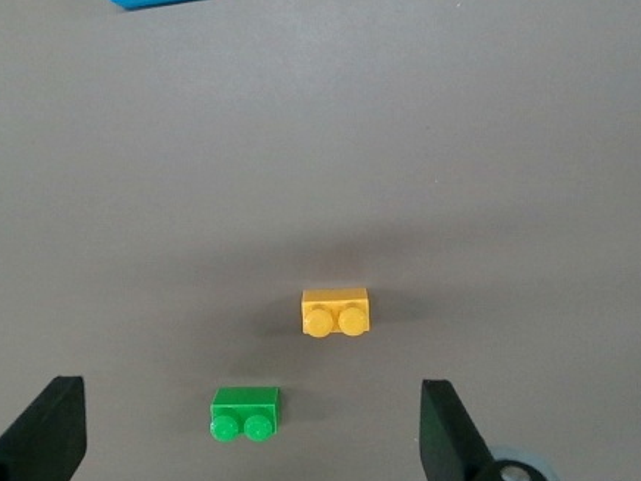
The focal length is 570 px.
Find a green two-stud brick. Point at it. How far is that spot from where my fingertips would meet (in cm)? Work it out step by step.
Where the fingertips would meet: at (255, 392), depth ≈ 16.4 cm
Green two-stud brick: at (246, 414), depth ≈ 53.8 cm
Ahead = object depth - fingertip depth = 53.8 - 16.4 = 37.4 cm
Right of the fingertips ≈ -3.2 cm
Down from the fingertips ≈ 16.2 cm
Distance = √(ahead² + right² + down²) = √(37.4² + (-3.2)² + 16.2²) = 40.9 cm
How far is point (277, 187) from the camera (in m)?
0.558
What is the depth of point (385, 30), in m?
0.534
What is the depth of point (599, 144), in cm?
53.9
